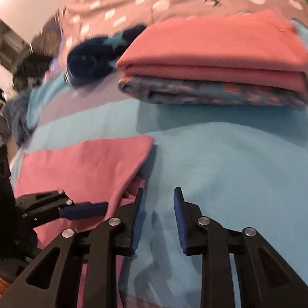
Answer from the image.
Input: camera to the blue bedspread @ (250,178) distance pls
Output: roughly 11.3 cm
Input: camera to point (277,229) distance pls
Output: roughly 8.8 cm
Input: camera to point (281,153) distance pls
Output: roughly 10.7 cm
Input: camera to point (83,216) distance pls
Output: roughly 13.3 cm
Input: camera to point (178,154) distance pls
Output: roughly 14.8 cm
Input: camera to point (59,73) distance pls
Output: roughly 62.4 cm
